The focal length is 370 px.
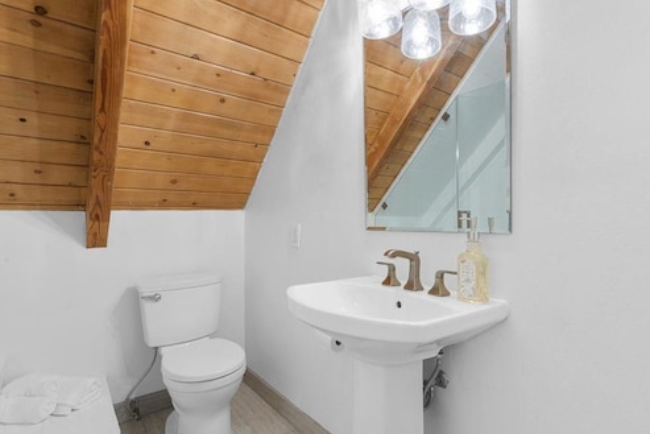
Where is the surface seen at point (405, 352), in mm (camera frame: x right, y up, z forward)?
(220, -366, 975)

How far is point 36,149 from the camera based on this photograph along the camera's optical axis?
1790mm

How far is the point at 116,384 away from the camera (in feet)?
7.10

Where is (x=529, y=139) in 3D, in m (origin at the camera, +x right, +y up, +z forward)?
(0.54, 0.21, 0.93)

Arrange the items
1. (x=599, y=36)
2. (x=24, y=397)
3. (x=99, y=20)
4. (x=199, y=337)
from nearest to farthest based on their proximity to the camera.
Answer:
(x=599, y=36) → (x=99, y=20) → (x=24, y=397) → (x=199, y=337)

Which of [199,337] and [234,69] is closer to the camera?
[234,69]

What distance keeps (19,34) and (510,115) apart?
174 centimetres

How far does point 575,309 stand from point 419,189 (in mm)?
611

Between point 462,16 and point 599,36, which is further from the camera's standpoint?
point 462,16

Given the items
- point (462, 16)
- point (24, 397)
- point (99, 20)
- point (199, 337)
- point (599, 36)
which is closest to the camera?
point (599, 36)

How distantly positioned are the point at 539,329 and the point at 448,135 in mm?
635

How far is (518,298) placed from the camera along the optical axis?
37.6 inches

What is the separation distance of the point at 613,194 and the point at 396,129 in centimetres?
77

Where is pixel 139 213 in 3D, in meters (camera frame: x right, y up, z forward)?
(-1.04, 0.02, 2.21)

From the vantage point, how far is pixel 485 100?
1.04m

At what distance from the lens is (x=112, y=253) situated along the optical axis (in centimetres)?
214

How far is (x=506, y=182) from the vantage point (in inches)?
38.7

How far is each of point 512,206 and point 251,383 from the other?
2.04 meters

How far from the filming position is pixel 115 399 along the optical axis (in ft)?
7.09

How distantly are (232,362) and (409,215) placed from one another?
3.60 ft

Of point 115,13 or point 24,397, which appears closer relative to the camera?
point 115,13

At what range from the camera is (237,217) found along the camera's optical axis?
2.53 metres

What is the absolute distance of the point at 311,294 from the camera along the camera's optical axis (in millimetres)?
1221
